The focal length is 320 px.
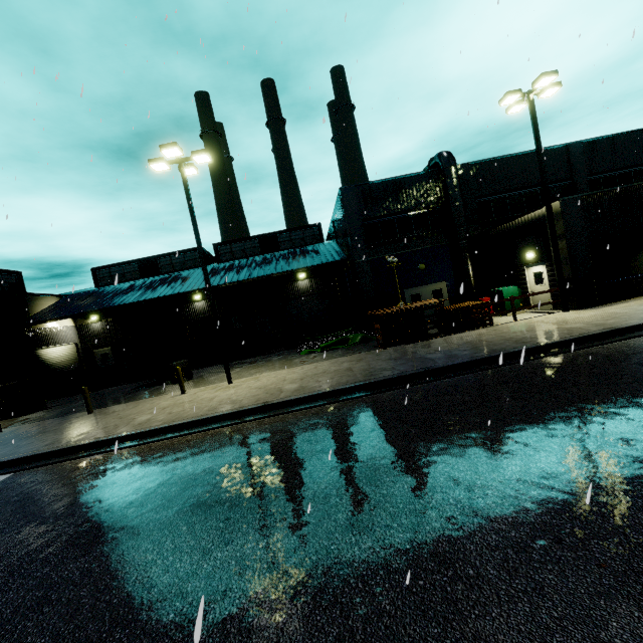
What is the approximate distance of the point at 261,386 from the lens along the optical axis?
12297mm

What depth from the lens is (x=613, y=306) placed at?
44.5 feet

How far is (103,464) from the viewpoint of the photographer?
8164 millimetres

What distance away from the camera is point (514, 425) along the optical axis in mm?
5836

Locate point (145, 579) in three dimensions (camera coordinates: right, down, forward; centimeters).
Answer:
(-216, 316, 394)

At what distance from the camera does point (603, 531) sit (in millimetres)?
3285

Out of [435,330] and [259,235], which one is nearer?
[435,330]

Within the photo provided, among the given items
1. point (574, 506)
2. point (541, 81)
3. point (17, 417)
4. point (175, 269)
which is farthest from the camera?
point (175, 269)

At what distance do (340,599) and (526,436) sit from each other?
13.2ft

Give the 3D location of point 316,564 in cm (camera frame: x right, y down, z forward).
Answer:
(-5, 274, 363)

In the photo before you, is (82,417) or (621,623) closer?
(621,623)

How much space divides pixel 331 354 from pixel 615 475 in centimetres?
1381

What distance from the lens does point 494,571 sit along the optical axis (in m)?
3.10

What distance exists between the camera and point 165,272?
31609 millimetres

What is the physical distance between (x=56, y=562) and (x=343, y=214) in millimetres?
21704

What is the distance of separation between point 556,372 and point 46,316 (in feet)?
98.0

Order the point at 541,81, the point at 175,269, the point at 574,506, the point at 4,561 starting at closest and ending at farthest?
the point at 574,506
the point at 4,561
the point at 541,81
the point at 175,269

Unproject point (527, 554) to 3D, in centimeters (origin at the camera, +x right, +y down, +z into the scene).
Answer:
(206, 232, 321)

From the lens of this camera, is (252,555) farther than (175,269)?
No

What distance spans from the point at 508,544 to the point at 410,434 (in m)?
2.97

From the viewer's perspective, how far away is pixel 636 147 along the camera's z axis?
73.7 feet

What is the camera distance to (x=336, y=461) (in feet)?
19.2

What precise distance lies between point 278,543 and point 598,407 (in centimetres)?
600
